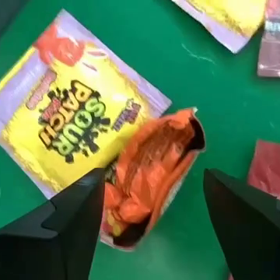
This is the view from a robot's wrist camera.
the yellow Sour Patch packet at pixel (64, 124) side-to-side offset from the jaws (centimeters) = left: 5
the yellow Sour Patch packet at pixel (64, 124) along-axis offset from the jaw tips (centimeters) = 4
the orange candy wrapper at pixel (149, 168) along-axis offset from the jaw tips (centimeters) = 2
